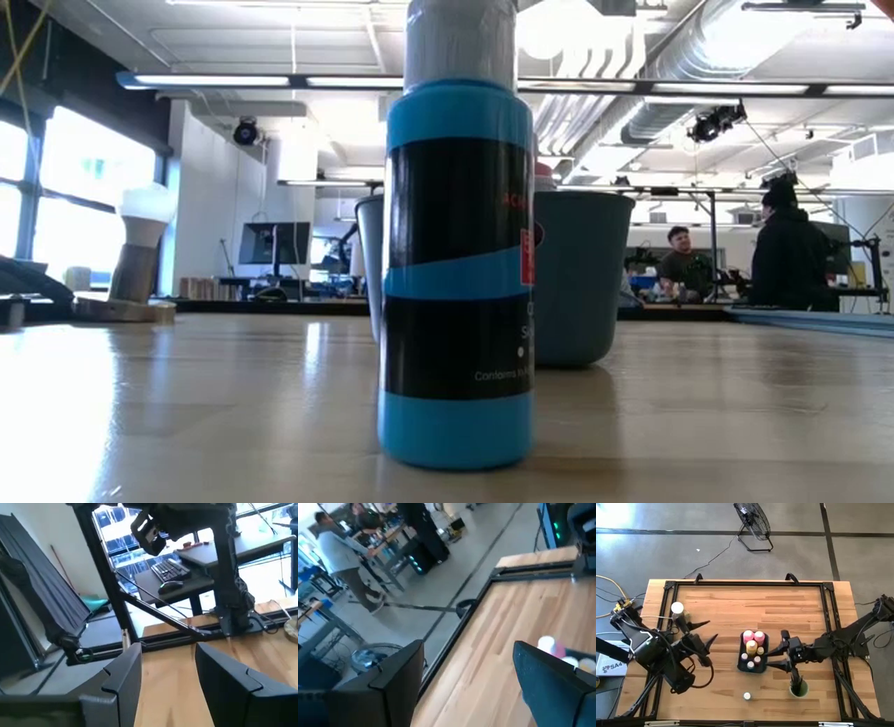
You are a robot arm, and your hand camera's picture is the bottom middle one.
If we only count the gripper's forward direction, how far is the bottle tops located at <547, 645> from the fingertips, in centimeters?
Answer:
About 21.0 cm.
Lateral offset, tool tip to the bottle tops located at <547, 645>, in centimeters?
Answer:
Roughly 15.9 cm to the right for the bottle tops located at <547, 645>.
